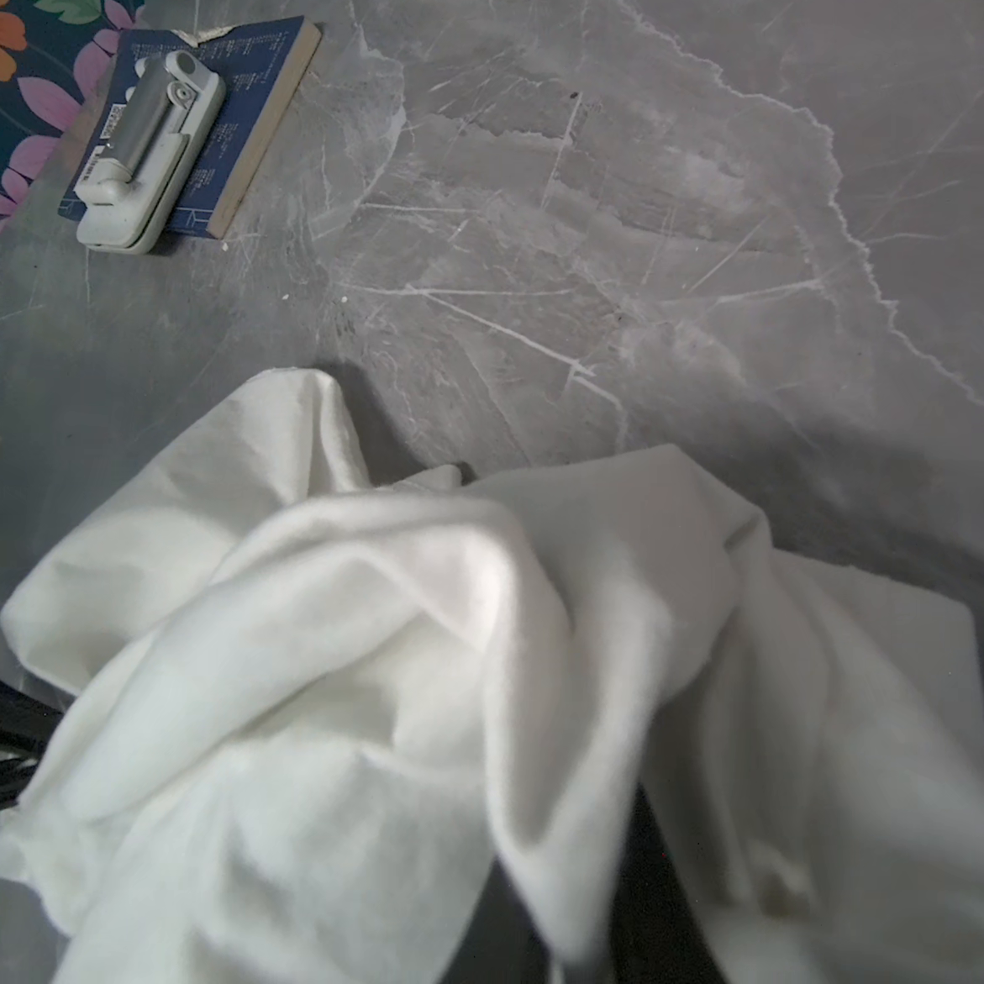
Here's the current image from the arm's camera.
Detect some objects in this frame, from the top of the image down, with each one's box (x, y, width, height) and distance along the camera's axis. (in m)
- blue book: [59, 17, 262, 222], 0.323 m
- white plastic device: [75, 50, 151, 204], 0.308 m

